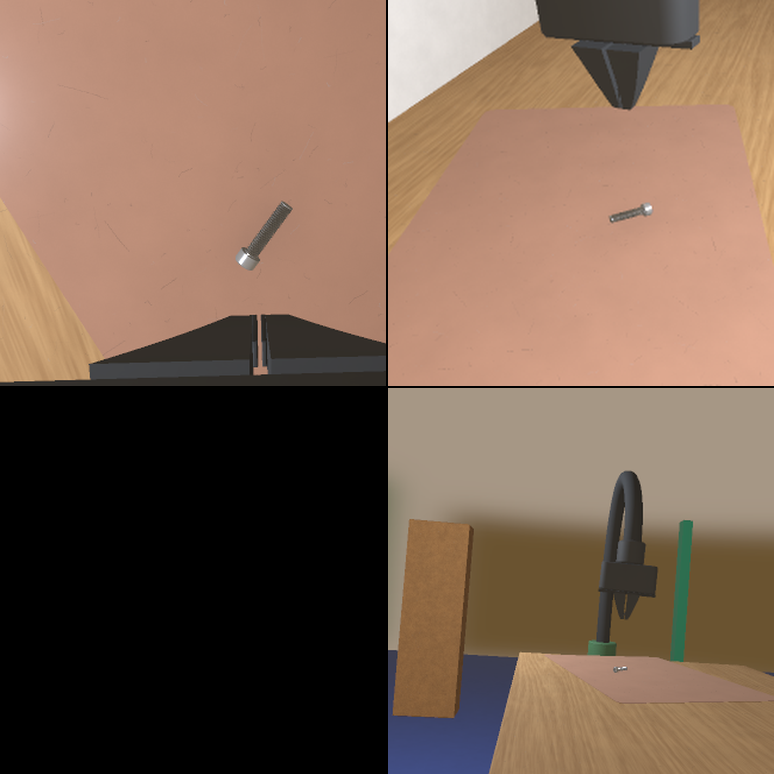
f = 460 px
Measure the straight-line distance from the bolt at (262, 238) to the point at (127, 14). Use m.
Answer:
roughly 0.135 meters
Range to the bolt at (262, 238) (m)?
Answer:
It's roughly 0.248 meters from the lens.
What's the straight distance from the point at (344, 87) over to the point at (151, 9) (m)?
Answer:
Estimated: 0.107 meters.
